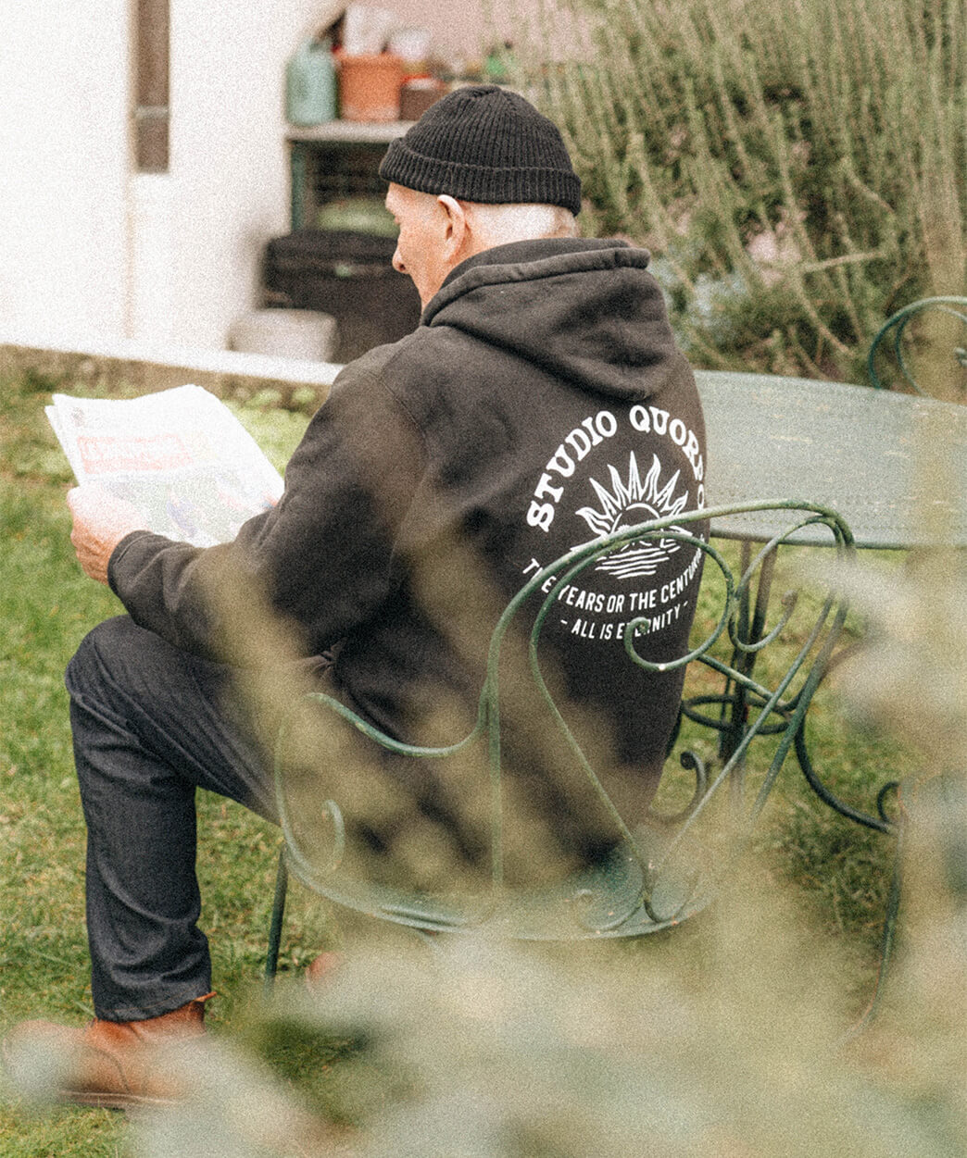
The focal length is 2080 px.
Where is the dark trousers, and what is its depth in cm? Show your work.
Position in the image: (149, 807)
Endpoints: (146, 1015), (153, 633)
Size in pixels = sqrt((153 - 146)**2 + (1015 - 633)**2) = 382 px
True size ~ 43.3 cm
Distance = focal length * true size / size in pixels = 2080 * 43.3 / 382 = 235.8 cm
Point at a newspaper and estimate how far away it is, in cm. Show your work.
Position in the image: (170, 460)
Endpoints: (45, 409), (274, 502)
Size in pixels = sqrt((274 - 45)**2 + (502 - 409)**2) = 247 px
True size ~ 28.2 cm
Distance = focal length * true size / size in pixels = 2080 * 28.2 / 247 = 237.5 cm
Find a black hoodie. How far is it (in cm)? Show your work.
Position in the image: (475, 498)
Endpoints: (216, 655), (684, 359)
Size in pixels = sqrt((684 - 216)**2 + (655 - 359)**2) = 554 px
True size ~ 54.5 cm
Distance = focal length * true size / size in pixels = 2080 * 54.5 / 554 = 204.6 cm
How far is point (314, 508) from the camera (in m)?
2.009
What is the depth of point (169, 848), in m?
2.377
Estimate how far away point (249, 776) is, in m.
2.284
